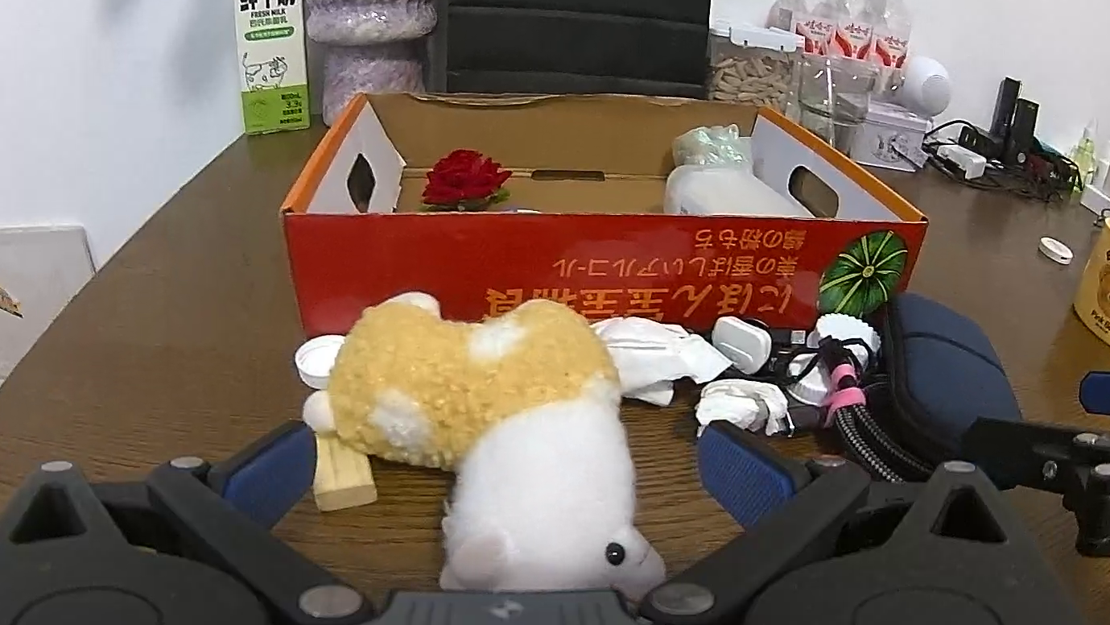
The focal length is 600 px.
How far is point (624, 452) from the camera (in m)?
0.177
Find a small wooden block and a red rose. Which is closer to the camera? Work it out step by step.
Small wooden block: pixel (345, 476), depth ~ 19.9 cm
Red rose: pixel (465, 177), depth ~ 39.9 cm
Comparison: 19.9 < 39.9
Closer: small wooden block
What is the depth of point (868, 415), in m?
0.215
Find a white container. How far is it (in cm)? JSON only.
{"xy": [722, 197], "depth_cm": 35.4}
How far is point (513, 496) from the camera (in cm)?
15.7
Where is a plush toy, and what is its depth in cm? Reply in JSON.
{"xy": [480, 407], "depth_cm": 18.6}
